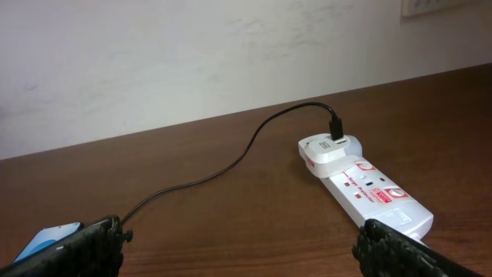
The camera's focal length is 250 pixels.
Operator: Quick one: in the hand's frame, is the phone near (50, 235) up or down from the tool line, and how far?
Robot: Down 0.214 metres.
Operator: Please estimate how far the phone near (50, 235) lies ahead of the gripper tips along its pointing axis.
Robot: About 0.201 metres.
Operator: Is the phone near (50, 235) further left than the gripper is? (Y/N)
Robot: Y.
